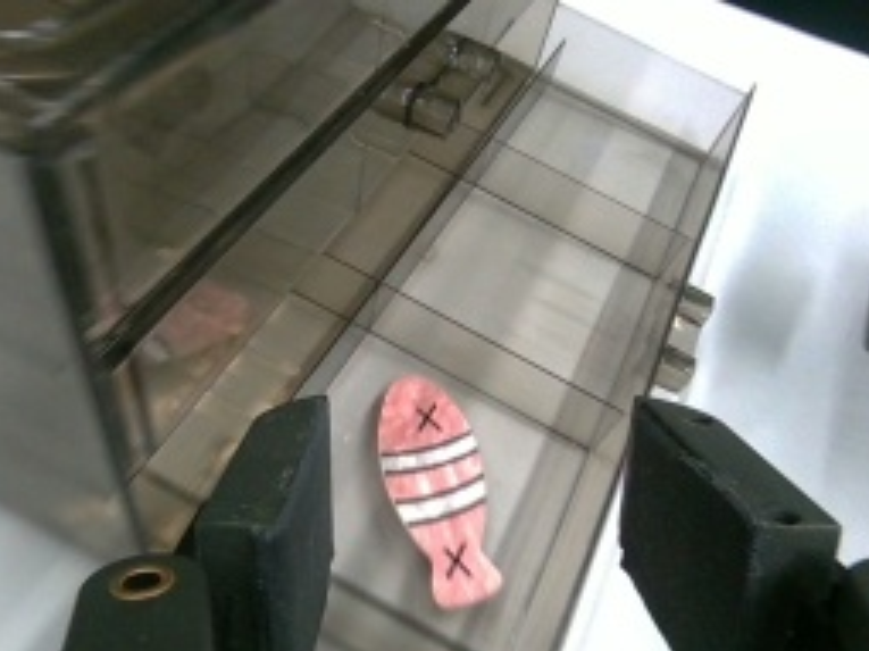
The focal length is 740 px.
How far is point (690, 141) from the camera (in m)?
0.26
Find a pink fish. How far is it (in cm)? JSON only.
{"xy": [434, 472], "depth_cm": 16.3}
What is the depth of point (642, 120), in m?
0.26
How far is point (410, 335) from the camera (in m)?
0.19
